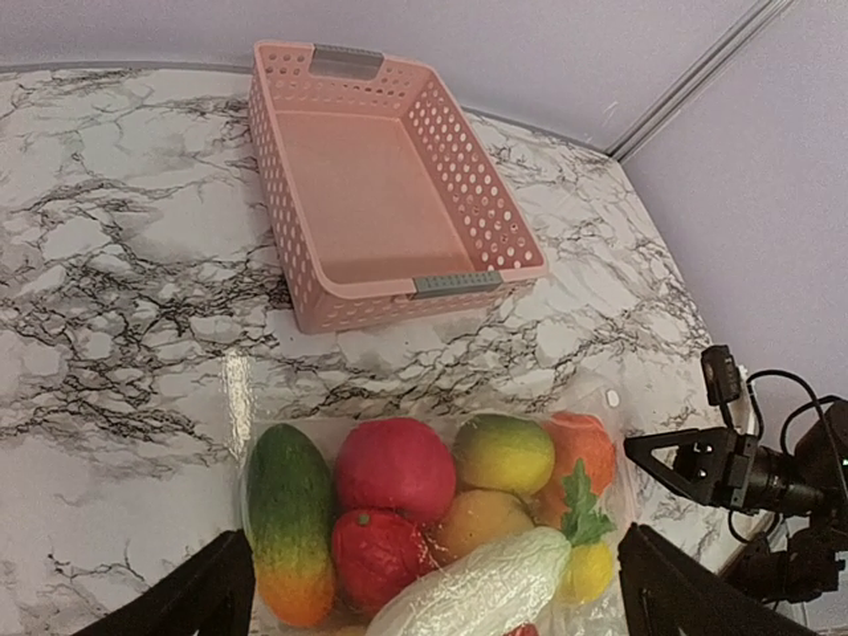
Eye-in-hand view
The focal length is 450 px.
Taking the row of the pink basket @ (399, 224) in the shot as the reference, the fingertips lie below it.
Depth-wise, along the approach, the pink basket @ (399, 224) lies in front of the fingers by 37 cm.
